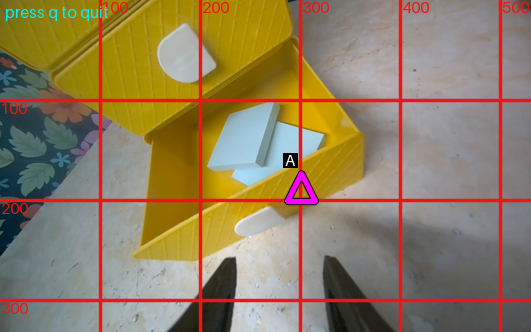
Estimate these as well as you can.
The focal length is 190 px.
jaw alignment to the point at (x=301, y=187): 0.8 in right, 0.4 in up.
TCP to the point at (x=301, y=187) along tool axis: 2.1 in.
